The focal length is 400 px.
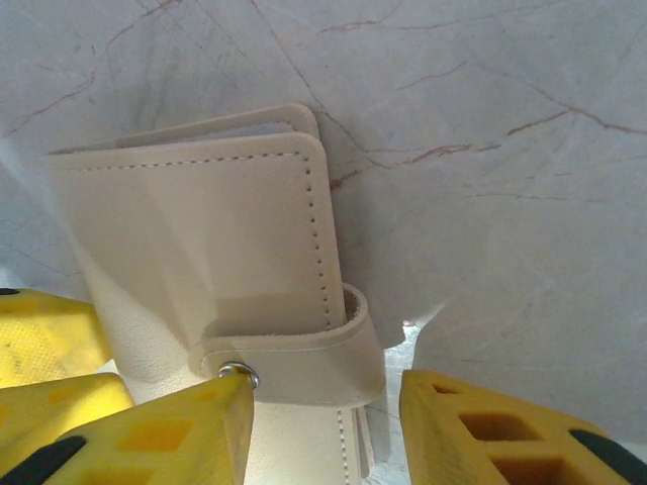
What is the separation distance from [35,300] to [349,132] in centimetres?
11.4

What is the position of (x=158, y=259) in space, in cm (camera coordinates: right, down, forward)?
(-3.7, 0.4, 9.1)

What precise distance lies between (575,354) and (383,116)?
62 mm

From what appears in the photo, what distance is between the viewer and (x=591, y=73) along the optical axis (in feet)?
0.208

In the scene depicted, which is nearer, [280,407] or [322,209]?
[322,209]

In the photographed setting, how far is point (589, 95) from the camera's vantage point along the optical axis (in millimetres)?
65

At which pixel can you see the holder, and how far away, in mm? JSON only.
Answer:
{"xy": [201, 243], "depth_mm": 84}

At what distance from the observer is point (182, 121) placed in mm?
98

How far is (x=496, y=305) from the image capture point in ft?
0.273

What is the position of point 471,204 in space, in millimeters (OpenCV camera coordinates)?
(30, -8, 78)

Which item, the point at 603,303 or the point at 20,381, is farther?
the point at 20,381

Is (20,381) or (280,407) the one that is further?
(20,381)

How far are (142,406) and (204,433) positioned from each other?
1.7 cm

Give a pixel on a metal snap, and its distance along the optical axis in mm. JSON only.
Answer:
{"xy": [253, 379], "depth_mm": 89}

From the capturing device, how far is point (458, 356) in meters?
0.091

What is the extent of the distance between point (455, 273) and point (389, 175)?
0.025 meters

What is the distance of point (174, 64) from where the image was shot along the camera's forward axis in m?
0.094

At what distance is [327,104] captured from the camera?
8.3 cm

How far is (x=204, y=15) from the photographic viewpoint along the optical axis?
8.6 cm
